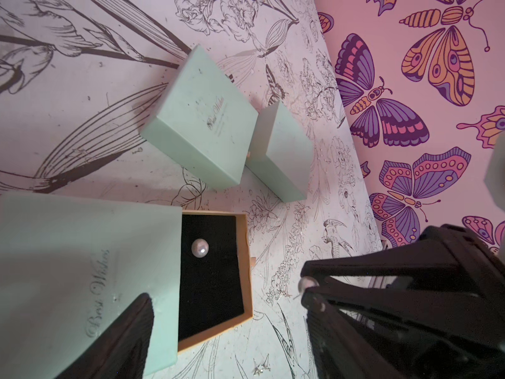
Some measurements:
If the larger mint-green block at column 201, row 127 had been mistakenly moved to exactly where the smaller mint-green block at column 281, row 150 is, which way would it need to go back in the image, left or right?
left
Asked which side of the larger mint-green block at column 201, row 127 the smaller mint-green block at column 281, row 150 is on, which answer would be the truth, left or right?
right
